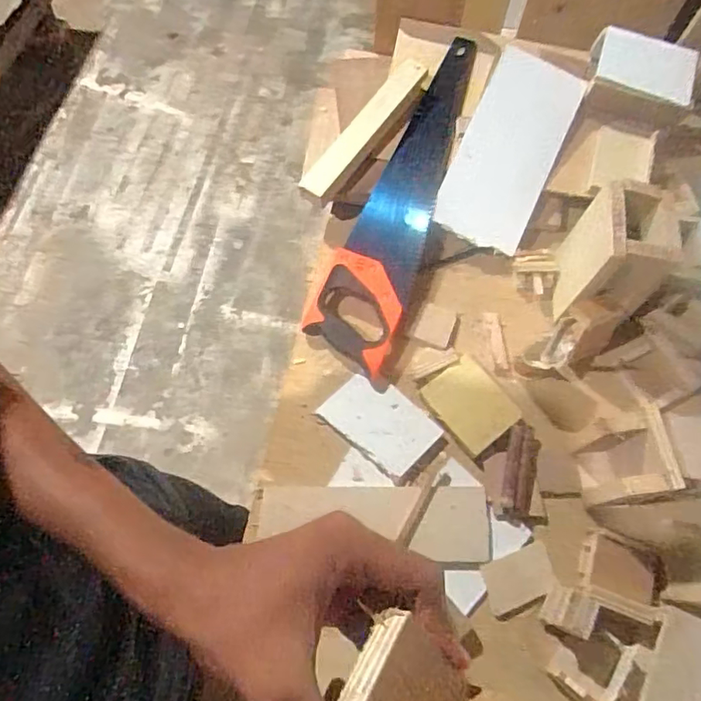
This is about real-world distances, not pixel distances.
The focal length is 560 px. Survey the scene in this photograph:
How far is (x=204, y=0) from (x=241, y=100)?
1.798 ft

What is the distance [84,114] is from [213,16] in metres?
0.654

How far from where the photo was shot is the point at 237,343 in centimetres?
160.7

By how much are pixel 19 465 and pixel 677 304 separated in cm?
71.1

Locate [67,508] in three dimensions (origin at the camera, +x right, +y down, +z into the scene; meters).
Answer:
(-0.145, 0.081, 0.289)

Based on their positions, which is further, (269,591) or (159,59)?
(159,59)

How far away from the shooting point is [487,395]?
68.9cm

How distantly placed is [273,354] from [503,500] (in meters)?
1.048

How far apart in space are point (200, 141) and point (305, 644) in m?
1.930

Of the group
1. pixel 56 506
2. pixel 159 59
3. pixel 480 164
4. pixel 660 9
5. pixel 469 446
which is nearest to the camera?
pixel 56 506

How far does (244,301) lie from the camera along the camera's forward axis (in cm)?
166.0

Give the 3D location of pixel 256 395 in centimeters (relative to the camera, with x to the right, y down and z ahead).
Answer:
(-25.6, 12.3, 153.3)

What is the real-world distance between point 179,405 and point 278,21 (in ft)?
5.057

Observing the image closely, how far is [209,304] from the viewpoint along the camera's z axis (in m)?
1.647

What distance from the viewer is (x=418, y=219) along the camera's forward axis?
2.595 feet

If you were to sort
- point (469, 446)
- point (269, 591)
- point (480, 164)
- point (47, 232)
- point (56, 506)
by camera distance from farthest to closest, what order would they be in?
point (47, 232), point (480, 164), point (469, 446), point (56, 506), point (269, 591)

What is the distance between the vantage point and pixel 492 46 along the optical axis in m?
0.812

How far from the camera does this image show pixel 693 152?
84.6 cm

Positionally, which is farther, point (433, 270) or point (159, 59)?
point (159, 59)

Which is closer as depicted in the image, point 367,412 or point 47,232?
point 367,412

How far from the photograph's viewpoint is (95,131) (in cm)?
190.6

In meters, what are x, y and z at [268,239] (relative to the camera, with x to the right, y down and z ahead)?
(-0.257, -0.347, 1.754)

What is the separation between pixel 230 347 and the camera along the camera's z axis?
160.3cm
